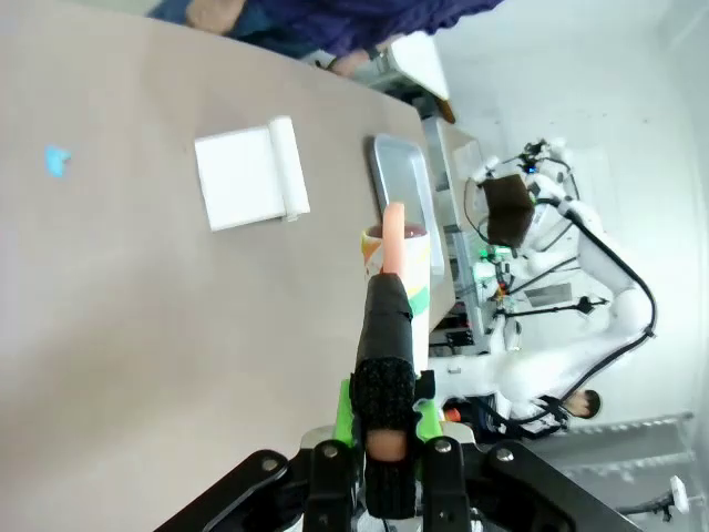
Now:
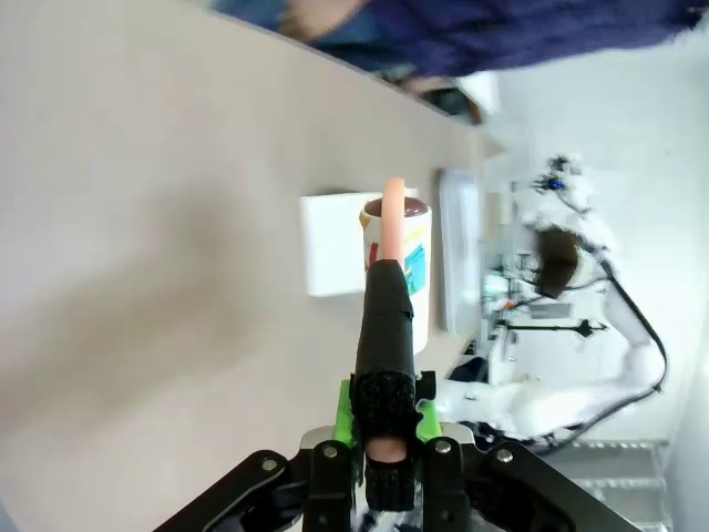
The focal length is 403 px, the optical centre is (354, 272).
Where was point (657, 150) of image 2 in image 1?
[635, 120]
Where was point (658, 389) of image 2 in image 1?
[651, 334]
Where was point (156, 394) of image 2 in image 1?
[47, 290]
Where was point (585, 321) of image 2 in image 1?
[584, 298]
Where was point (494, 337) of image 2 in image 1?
[493, 328]
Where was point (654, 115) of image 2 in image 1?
[626, 86]
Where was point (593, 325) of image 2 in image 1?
[592, 300]
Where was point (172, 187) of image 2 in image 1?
[67, 124]
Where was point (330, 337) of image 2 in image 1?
[241, 273]
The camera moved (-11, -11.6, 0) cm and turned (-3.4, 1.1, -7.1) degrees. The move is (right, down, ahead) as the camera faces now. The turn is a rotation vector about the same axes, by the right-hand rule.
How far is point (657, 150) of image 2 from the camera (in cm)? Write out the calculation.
Match in image 1: (635, 120)
Lens distortion: too large to triangulate
Depth ≈ 288.1 cm
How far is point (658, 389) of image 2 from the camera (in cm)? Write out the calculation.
Match in image 1: (651, 334)
Lens distortion: too large to triangulate
Depth ≈ 80.2 cm
